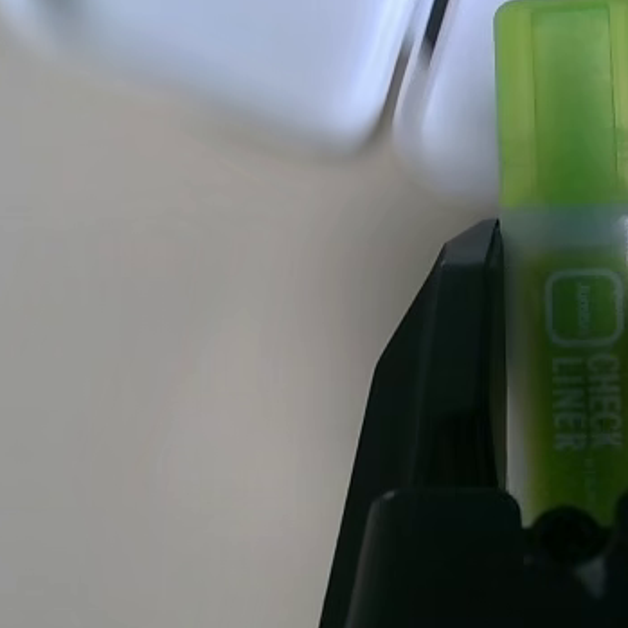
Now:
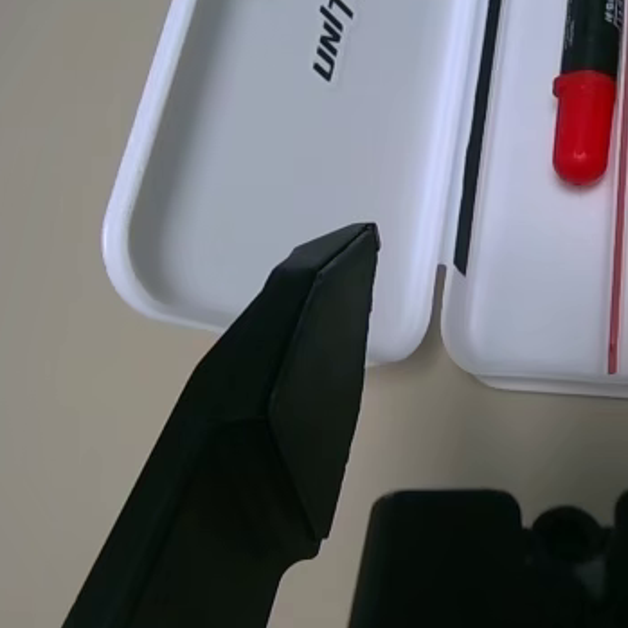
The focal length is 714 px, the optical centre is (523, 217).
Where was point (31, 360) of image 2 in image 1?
out of view
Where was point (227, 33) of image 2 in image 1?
out of view
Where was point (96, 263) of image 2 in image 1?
out of view
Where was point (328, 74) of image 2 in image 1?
out of view
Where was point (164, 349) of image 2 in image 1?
[50, 64]
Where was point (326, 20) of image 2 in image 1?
out of view
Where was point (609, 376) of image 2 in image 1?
hidden
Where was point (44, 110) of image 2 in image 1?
out of view
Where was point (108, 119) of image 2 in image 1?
out of view
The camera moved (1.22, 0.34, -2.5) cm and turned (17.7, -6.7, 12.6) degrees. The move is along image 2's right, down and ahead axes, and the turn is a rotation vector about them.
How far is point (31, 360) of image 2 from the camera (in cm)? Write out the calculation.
Same point in image 1: out of view, so can't triangulate
Depth by eye ≈ 25.1 cm
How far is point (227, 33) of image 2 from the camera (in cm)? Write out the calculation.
Same point in image 1: out of view, so can't triangulate
Depth by eye ≈ 17.2 cm
